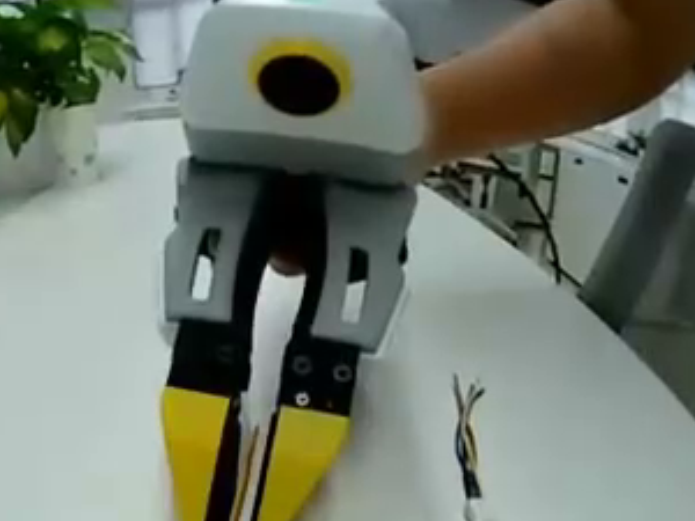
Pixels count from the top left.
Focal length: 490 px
Query: Let me know the depth of the spot at (580, 160). Give it in centimeters. Return JSON.
Result: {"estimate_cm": 269.5}
Query: Which has the larger depth value, the spot at (93, 82) or the spot at (235, 52)? Return JSON.
Result: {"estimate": "spot at (93, 82)"}
Query: What distance separates the spot at (318, 339) from the camera (centimeters)? Return JSON.
Result: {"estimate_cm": 14.3}
Query: Checking: how far is the spot at (79, 457) from my camera right now (centimeters)? Return JSON.
Result: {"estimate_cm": 14.8}
